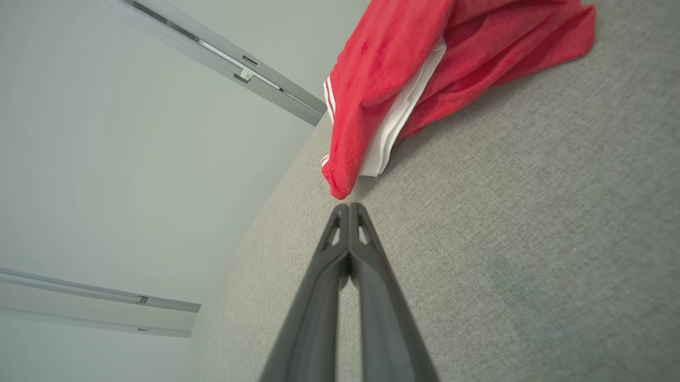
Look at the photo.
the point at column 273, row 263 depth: 34 cm
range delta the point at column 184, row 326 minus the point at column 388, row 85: 79 cm
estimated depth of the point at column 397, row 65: 16 cm
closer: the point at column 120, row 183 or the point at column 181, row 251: The point at column 120, row 183
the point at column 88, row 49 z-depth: 46 cm
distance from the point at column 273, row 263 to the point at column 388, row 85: 27 cm
